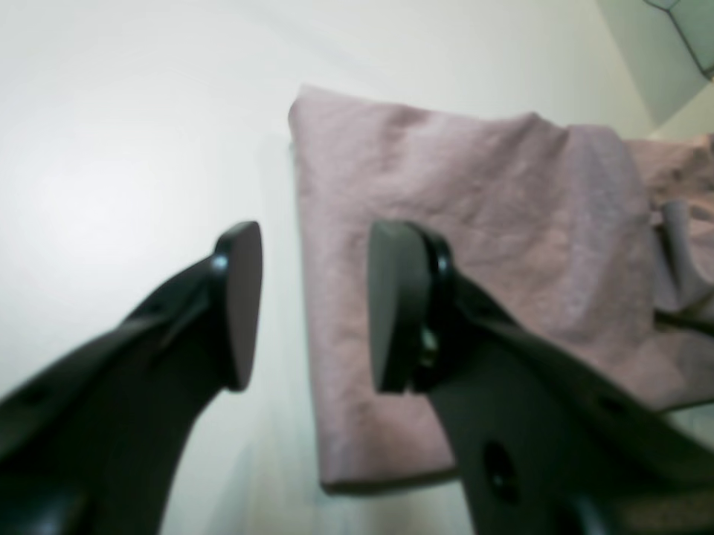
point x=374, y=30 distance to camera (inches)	11.8
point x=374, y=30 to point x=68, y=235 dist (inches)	9.8
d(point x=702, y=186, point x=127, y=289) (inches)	17.1
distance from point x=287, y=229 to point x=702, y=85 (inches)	21.3
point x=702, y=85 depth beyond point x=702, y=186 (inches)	5.2
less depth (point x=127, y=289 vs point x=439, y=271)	point x=439, y=271
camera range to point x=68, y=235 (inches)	6.7
